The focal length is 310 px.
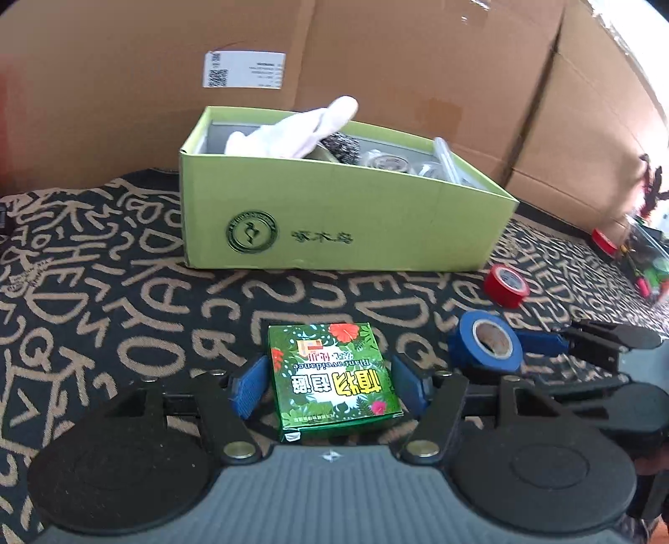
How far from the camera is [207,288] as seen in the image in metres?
0.203

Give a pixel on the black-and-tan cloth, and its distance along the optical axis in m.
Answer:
(105, 272), 0.188 m

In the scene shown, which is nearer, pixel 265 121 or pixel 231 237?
pixel 231 237

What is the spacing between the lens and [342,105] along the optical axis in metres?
0.233

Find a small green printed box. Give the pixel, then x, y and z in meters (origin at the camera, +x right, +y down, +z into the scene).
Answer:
(335,373), at (0.002, 0.041, 0.139)

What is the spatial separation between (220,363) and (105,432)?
10.7cm

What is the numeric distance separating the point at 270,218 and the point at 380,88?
0.717ft

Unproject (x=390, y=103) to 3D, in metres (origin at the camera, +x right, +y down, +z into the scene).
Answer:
(0.069, -0.204, 0.308)

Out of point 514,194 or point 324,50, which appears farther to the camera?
point 514,194

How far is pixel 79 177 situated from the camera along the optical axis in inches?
10.36

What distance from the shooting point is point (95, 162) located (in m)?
0.261

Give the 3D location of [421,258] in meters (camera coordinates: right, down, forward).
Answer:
(0.079, -0.021, 0.260)

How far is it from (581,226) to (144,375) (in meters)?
0.781

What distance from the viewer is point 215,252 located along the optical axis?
205 millimetres

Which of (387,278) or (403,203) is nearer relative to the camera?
(403,203)

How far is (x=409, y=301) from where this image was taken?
240mm

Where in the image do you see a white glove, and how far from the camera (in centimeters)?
[301, 130], 23.2 centimeters

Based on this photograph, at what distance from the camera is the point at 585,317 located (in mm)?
281

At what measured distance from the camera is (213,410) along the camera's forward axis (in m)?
0.074
